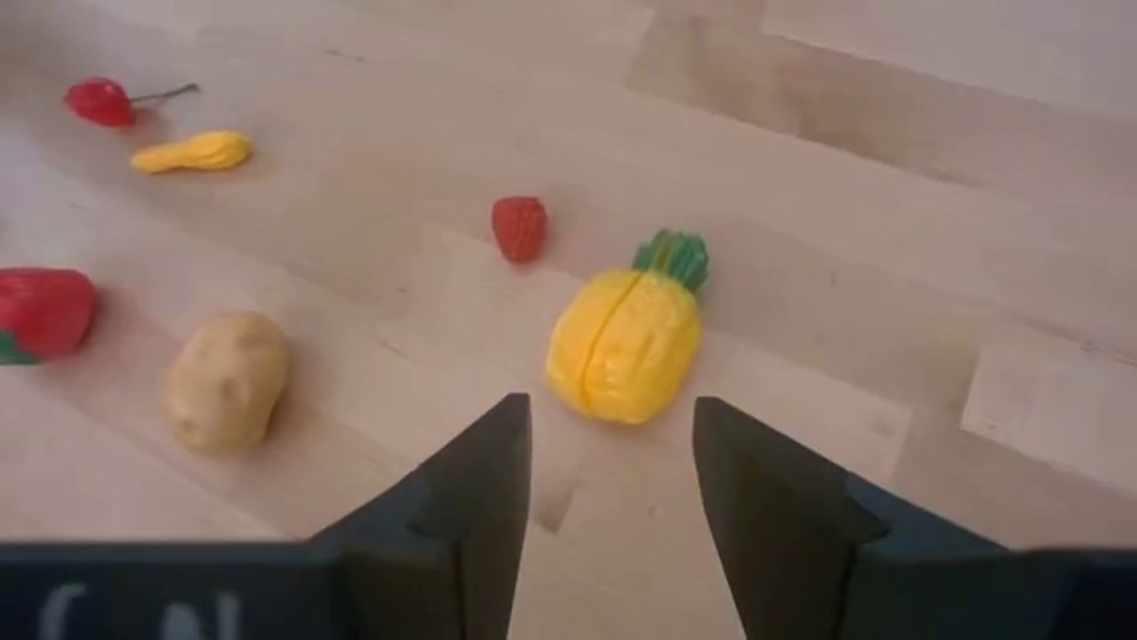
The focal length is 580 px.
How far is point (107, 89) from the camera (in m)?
0.293
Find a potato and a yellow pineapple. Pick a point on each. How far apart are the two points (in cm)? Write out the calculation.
Potato: pixel (226, 377), depth ~ 21.7 cm
Yellow pineapple: pixel (620, 342), depth ~ 18.7 cm
Difference across the image ~ 14.7 cm
Depth difference = 21.7 - 18.7 = 3.0 cm
Straight-line distance = sqrt(difference across the image**2 + depth difference**2) = sqrt(14.7**2 + 3.0**2) = 15.0 cm
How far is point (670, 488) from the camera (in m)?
0.208
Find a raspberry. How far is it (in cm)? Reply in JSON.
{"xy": [517, 226], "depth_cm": 23.5}
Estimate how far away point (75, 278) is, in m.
0.265
